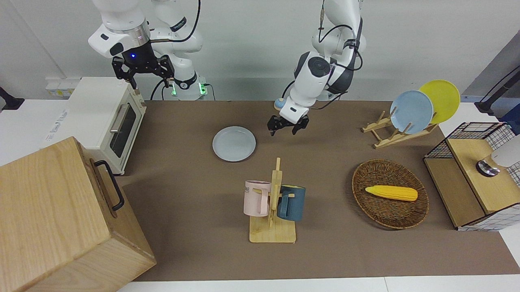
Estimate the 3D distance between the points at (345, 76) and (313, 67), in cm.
14.0
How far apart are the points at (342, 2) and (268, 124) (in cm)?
45.3
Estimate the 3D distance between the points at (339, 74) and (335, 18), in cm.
19.5
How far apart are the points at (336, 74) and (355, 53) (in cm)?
9.8
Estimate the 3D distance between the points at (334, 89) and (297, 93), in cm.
12.8
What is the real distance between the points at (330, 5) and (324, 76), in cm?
27.0
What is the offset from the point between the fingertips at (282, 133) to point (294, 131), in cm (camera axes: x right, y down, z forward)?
4.7, -1.0, 0.0
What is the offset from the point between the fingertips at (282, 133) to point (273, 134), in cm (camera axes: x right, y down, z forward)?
-3.9, 0.3, -3.4
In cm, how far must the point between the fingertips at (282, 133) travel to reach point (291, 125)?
6.9
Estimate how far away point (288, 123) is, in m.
0.894
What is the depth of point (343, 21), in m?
0.791
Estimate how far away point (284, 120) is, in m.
0.887
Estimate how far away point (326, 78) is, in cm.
70.6
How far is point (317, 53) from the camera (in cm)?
77.0
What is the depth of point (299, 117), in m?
0.782
